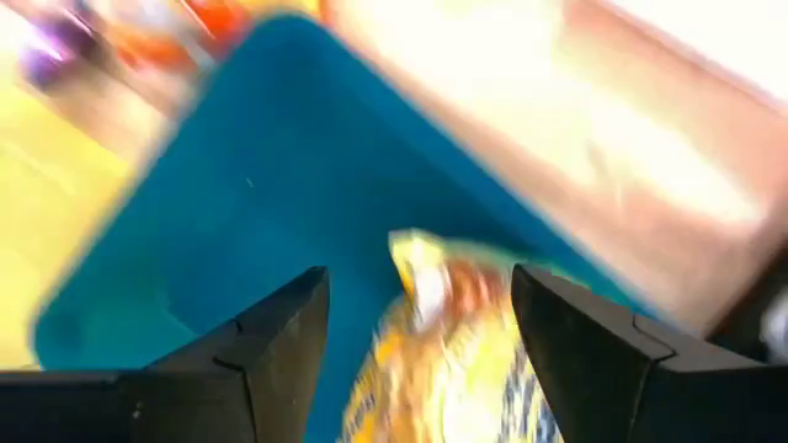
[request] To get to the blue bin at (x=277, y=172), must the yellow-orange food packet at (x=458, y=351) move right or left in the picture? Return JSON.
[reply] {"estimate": "left"}
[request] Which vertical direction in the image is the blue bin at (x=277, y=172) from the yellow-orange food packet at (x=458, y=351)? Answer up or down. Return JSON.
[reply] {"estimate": "up"}
